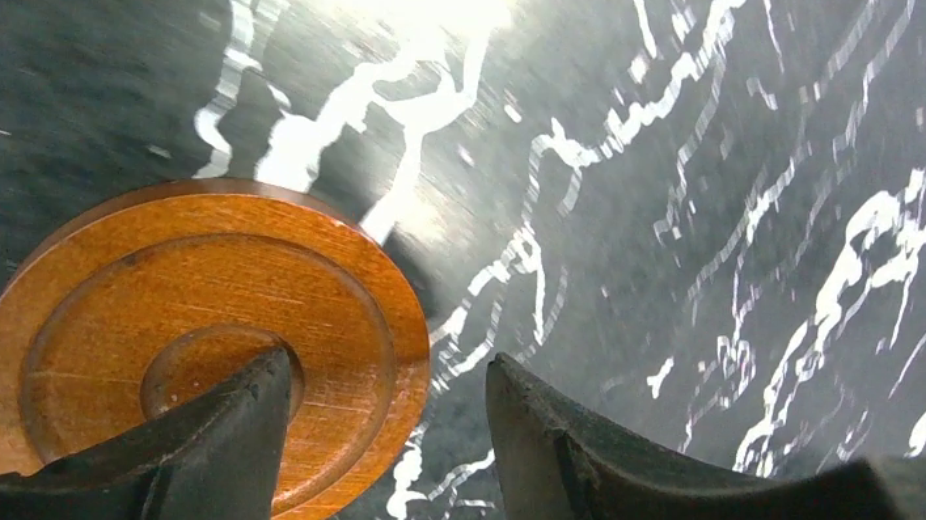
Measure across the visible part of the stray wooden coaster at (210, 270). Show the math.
Physical size: about 10.6 cm
Edges: (0, 297), (424, 400)
Apparent size = sqrt((424 - 0)^2 + (400 - 297)^2) = 436 px
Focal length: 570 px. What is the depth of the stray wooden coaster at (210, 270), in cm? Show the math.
Depth = focal length * physical size / apparent size = 570 * 10.6 / 436 = 13.9 cm
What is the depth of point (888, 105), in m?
0.19
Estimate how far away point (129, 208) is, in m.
0.12
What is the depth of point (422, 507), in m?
0.20
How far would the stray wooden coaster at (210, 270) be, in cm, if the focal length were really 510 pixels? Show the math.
Depth = focal length * physical size / apparent size = 510 * 10.6 / 436 = 12.4 cm
